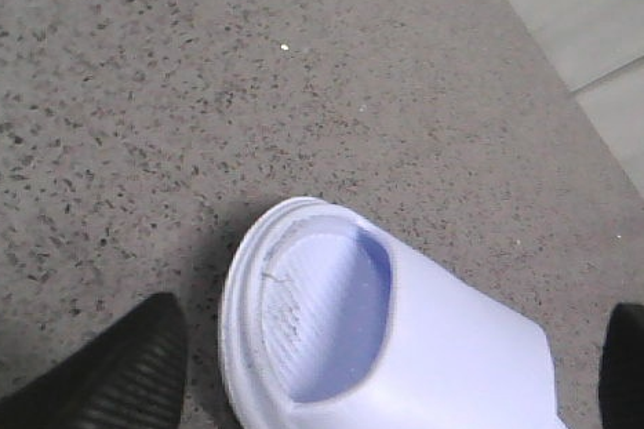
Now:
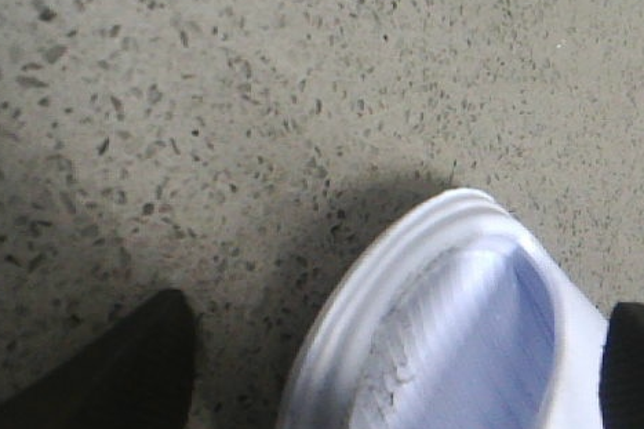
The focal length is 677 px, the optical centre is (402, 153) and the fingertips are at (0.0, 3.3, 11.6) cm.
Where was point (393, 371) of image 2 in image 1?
[289, 310]
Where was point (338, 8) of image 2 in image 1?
[191, 109]
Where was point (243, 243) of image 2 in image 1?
[169, 259]
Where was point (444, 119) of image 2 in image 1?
[288, 167]
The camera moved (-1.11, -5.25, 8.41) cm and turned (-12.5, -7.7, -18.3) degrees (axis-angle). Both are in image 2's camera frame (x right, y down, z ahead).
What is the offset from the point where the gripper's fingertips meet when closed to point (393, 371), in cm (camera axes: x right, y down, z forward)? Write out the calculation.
Match in image 1: (289, 310)
Lens distortion: small
Corrected for the turn = (289, 310) rotated by (12.5, 7.7, 18.3) degrees = (362, 133)
Parallax in y = 133 - 371 = -238 px
Pixels from centre = 133 - 153 = -20 px
Depth = (focal length × move down - pixels from centre × move ahead) / parallax = (677 × (-5.25) - (-20) × 8.41) / (-238) = (-3554.25 - (-168.2)) / (-238) = -3386.05 / (-238) = 14.2 cm
Right of the camera = (x - centre x) × depth / focal length = (393 - 402) × 14.2 / 677 = -0.2 cm
Down from the camera = (y - centre y) × depth / focal length = (371 - 153) × 14.2 / 677 = 4.6 cm
Offset = (right, down, depth) - fingertips = (-0.2, 4.6, 14.2) - (0.0, 3.3, 11.6) = (-0.2, 1.3, 2.6) cm
Would the fingertips close on that exact spot? no
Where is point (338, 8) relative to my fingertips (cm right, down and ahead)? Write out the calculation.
Match in image 1: (191, 109)
Lens distortion: small
Corrected for the turn = (191, 109) rotated by (12.5, 7.7, 18.3) degrees = (327, -90)
Parallax in y = -90 - 8 = -98 px
Pixels from centre = -90 - 153 = -243 px
Depth = (focal length × move down - pixels from centre × move ahead) / parallax = (677 × (-5.25) - (-243) × 8.41) / (-98) = (-3554.25 - (-2043.63)) / (-98) = -1510.62 / (-98) = 15.4 cm
Right of the camera = (x - centre x) × depth / focal length = (338 - 402) × 15.4 / 677 = -1.5 cm
Down from the camera = (y - centre y) × depth / focal length = (8 - 153) × 15.4 / 677 = -3.3 cm
Offset = (right, down, depth) - fingertips = (-1.5, -3.3, 15.4) - (0.0, 3.3, 11.6) = (-1.5, -6.6, 3.8) cm
Would the fingertips close on that exact spot? no
